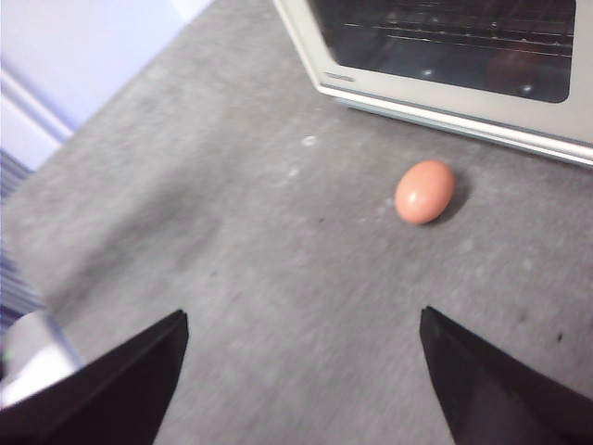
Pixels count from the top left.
Operator: Find the distance between the egg at <425, 192> and the camera.
a: 0.536 m
b: 0.214 m
c: 0.339 m
Robot: c: 0.339 m
Operator: Checking: how far is the spot at <283, 59> from my camera right now?
a: 1.292 m
b: 0.277 m
c: 2.790 m
d: 0.598 m
Robot: d: 0.598 m
Operator: Please estimate how far the egg at <425, 192> lies from the spot at <243, 382>.
a: 0.458 m
b: 0.217 m
Robot: b: 0.217 m
Operator: For the spot at <243, 382> and the spot at <357, 83>, whose distance to the camera is larger?
a: the spot at <357, 83>
b: the spot at <243, 382>
Robot: a: the spot at <357, 83>
Operator: distance from camera to the spot at <326, 163>?
a: 1.151 m
b: 0.720 m
c: 0.450 m
Robot: c: 0.450 m
Operator: how about the spot at <533, 153>, is it farther than 0.54 m from the camera
a: No
b: Yes
Robot: a: No
Operator: From this vantage point, how far off is the spot at <228, 327>?
a: 0.384 m
b: 0.197 m
Robot: a: 0.384 m
Operator: If I'm looking through this camera, how far away is the spot at <372, 318>?
a: 0.211 m
b: 0.134 m
c: 0.085 m
d: 0.334 m
Robot: d: 0.334 m
